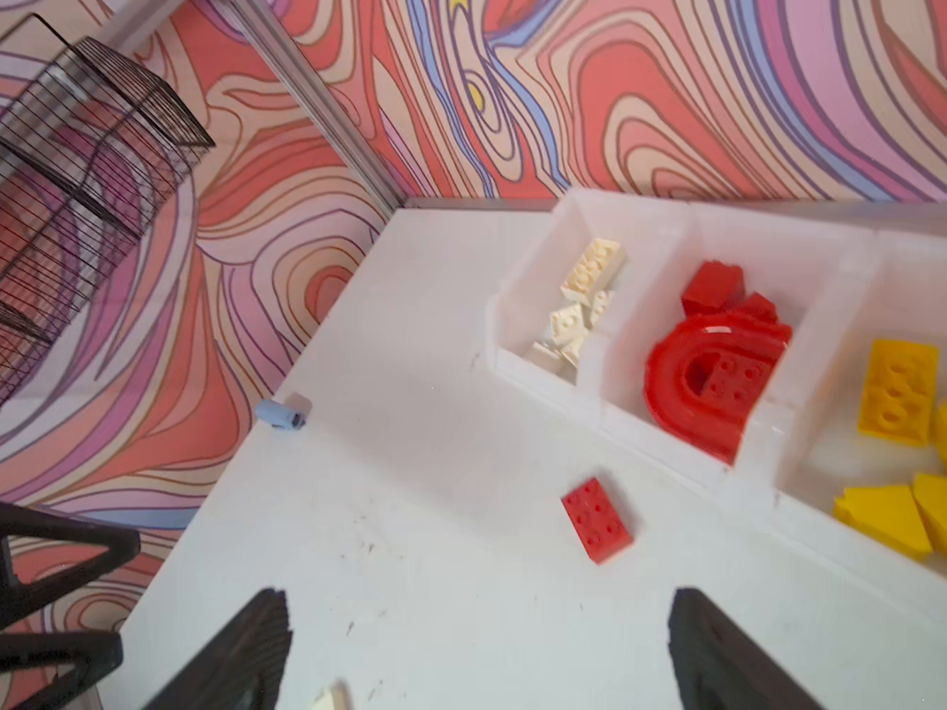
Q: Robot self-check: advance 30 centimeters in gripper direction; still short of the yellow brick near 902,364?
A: No.
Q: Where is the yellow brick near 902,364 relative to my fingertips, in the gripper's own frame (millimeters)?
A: Right 268 millimeters / down 57 millimeters / forward 202 millimeters.
